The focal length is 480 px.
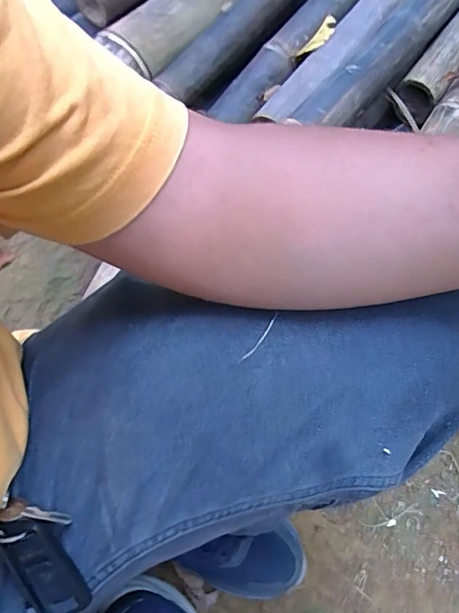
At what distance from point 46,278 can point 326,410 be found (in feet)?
2.246

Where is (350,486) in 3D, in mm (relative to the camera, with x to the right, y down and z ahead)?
(71, 107, 263)

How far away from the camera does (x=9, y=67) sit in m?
0.241

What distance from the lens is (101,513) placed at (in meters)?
0.313

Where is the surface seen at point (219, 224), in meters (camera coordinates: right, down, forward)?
(-0.003, -0.037, 0.260)

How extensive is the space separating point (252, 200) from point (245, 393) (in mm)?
101

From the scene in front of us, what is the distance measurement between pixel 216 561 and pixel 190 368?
34.5 centimetres

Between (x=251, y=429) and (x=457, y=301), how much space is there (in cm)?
13.6

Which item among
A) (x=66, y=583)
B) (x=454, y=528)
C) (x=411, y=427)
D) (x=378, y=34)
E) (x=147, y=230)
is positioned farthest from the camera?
(x=378, y=34)

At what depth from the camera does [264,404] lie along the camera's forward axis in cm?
26.7

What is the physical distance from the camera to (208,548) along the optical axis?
527 mm

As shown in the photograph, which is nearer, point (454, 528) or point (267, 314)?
point (267, 314)

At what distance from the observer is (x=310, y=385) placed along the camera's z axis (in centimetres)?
25.8

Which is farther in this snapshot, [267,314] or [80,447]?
[80,447]

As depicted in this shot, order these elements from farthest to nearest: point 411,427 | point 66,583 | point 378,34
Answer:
point 378,34 → point 66,583 → point 411,427

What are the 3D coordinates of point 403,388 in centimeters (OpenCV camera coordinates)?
(9.3, 4.4, 24.3)

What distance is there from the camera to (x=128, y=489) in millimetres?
303

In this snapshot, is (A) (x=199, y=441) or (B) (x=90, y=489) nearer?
(A) (x=199, y=441)

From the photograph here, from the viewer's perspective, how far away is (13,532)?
1.046 feet

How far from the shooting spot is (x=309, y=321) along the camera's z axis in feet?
0.884

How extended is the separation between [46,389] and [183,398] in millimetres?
122

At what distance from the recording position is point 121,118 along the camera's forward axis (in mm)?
259

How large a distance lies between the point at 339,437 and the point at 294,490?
0.048m
